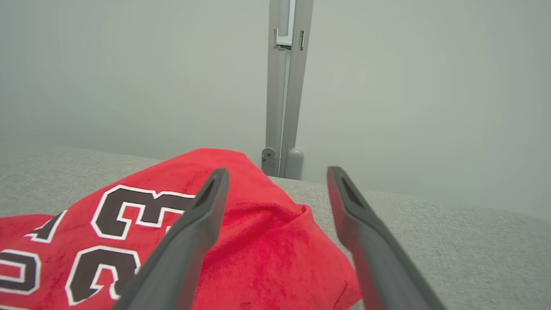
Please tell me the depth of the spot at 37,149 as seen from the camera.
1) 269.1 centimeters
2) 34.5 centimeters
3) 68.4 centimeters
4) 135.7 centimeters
2
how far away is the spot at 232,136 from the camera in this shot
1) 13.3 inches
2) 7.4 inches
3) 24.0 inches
3
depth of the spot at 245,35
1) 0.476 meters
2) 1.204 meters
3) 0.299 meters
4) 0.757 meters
1
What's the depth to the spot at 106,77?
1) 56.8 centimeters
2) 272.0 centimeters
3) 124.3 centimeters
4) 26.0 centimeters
1
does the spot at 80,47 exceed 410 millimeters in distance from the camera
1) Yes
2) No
1
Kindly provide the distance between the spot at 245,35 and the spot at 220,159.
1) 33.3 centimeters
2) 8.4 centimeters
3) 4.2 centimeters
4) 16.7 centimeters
1
